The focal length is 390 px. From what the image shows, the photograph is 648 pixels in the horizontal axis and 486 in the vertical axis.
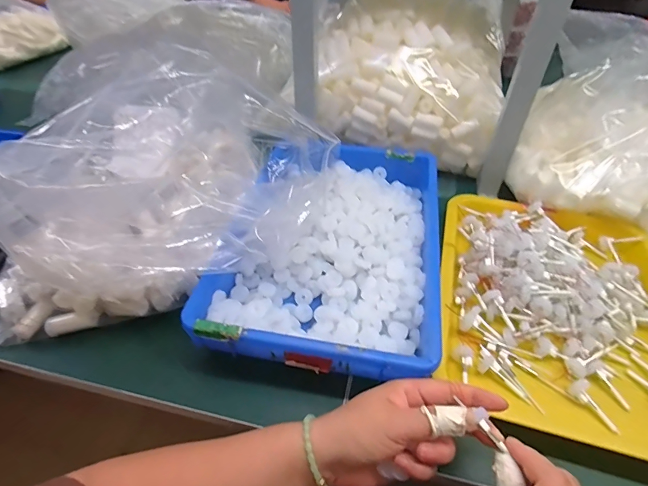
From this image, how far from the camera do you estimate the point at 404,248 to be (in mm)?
477

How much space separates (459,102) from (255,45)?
37.6 centimetres

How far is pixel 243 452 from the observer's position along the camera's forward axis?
32.0 cm

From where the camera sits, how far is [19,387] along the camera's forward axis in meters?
1.07

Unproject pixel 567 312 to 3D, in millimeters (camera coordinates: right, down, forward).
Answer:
(263, 75, 422)

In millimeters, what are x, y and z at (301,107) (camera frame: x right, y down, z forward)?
(-35, -210, 608)

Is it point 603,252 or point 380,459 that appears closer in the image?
point 380,459

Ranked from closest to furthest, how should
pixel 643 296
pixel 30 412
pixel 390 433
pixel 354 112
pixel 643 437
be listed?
pixel 390 433, pixel 643 437, pixel 643 296, pixel 354 112, pixel 30 412

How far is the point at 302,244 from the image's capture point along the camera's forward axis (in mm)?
489

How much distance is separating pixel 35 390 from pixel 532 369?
1.25m

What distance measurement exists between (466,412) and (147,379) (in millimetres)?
306

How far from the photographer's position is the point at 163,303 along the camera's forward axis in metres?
0.43

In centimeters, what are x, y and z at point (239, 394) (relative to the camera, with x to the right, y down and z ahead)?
(-8.6, 15.4, 39.6)

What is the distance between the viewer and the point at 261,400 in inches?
15.52

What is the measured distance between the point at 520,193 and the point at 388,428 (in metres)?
0.41

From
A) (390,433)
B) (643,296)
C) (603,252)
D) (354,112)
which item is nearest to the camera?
(390,433)

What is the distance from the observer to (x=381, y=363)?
0.35 m

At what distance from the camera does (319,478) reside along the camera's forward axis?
0.993 ft

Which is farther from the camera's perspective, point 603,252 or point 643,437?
point 603,252

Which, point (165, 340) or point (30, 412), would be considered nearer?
point (165, 340)

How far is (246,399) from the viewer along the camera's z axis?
395 mm

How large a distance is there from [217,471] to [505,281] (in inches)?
13.62

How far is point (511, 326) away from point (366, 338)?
0.517 feet
